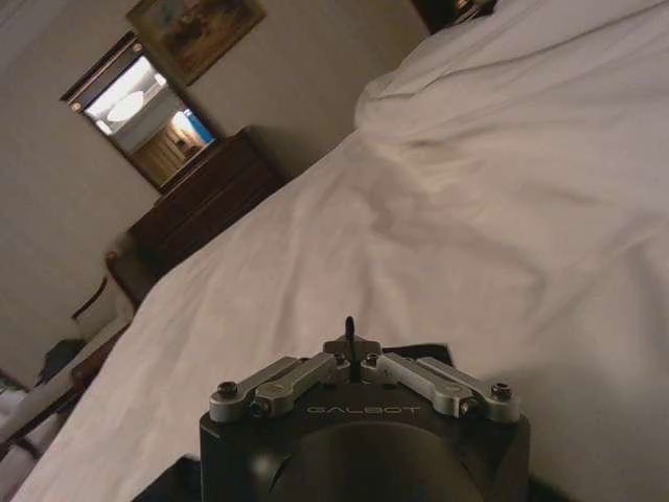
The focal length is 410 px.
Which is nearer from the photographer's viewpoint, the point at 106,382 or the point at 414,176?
the point at 414,176

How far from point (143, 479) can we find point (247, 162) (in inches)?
99.32

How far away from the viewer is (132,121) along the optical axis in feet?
10.110

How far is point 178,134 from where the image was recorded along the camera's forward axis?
10.336 feet

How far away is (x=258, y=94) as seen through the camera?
3136 millimetres

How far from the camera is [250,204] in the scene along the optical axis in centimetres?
293.8

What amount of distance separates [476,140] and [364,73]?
290.9 centimetres

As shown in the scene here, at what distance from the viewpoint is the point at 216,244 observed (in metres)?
1.399

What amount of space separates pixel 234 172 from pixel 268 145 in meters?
0.550

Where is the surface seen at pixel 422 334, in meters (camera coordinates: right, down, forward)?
(0.088, 0.076, 0.388)

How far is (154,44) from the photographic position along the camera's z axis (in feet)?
9.619

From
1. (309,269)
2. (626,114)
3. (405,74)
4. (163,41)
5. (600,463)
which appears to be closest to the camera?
(600,463)

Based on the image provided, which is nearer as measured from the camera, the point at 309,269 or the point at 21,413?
the point at 309,269

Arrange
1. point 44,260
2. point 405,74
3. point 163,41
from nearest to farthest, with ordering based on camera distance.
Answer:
point 405,74 < point 163,41 < point 44,260

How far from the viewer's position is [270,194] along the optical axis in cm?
292.6

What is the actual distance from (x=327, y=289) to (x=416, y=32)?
123.11 inches

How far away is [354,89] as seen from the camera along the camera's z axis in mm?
3184

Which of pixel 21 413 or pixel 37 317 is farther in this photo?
pixel 37 317

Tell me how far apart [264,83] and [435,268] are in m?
3.038

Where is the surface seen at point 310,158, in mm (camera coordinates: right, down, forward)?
(-153, -784, 3346)

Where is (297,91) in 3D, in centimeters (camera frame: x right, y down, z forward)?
(-25.0, -126.1, 315.9)

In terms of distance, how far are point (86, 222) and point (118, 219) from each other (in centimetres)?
26.1

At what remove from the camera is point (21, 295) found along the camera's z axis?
3.468 m
